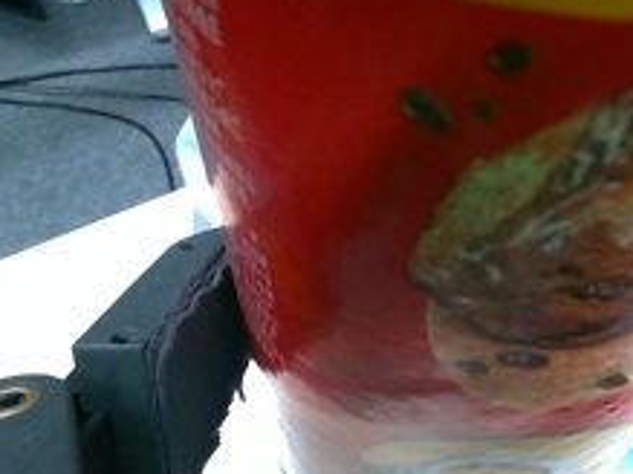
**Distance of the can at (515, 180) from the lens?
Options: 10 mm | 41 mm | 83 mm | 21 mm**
41 mm

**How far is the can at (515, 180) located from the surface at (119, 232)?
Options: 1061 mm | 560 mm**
560 mm

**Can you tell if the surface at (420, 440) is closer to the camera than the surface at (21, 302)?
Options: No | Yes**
Yes

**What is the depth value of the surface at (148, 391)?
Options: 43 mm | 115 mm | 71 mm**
71 mm

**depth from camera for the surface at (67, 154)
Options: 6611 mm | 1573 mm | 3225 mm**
1573 mm

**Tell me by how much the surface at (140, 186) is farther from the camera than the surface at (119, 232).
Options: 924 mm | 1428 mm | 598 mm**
924 mm

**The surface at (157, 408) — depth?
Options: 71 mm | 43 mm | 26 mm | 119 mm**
71 mm

